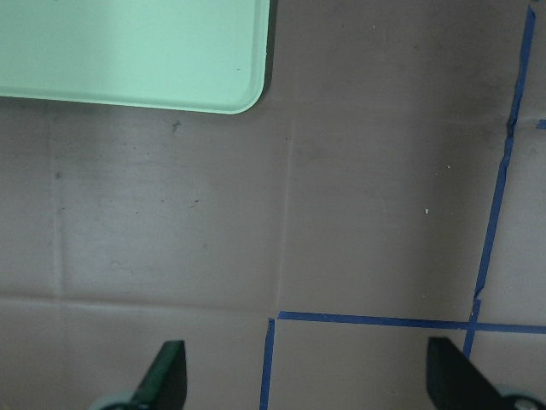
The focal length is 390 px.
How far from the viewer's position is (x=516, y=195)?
0.436 meters

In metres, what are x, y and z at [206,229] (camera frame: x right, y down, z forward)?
(-0.079, 0.030, 0.438)

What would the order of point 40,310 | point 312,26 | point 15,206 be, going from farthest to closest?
point 40,310 > point 15,206 > point 312,26

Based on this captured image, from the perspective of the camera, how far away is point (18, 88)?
0.399 m

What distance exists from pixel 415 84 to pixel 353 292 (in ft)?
0.781

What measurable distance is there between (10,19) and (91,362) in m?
0.385

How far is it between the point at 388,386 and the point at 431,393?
0.387m

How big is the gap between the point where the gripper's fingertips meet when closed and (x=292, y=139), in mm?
288

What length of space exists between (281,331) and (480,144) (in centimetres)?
30.7

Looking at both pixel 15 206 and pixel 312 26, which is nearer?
pixel 312 26

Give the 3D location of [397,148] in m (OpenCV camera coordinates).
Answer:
(0.128, -0.058, 0.423)

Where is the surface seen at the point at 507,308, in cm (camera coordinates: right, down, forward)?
(27.2, 12.6, 46.7)

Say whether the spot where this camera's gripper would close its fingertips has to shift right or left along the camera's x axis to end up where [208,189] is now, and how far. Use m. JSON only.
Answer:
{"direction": "left", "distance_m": 0.086}

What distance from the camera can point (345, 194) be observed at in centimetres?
43.2

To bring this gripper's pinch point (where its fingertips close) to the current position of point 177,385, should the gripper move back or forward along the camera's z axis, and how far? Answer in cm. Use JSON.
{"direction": "back", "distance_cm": 2.6}

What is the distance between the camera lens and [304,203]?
1.423ft

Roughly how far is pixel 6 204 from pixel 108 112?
6.12 inches

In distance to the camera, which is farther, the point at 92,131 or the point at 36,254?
the point at 36,254

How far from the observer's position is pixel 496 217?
442mm

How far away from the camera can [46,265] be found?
1.457 ft

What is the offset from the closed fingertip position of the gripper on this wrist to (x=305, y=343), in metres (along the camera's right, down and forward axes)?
(0.022, 0.109, 0.311)

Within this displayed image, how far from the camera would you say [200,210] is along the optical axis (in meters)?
0.433

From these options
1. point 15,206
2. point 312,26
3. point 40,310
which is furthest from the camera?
point 40,310

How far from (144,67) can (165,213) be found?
0.152 meters

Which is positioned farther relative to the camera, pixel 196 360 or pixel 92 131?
pixel 196 360

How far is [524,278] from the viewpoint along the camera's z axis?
0.459 meters

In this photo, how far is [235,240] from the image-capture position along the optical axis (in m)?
0.441
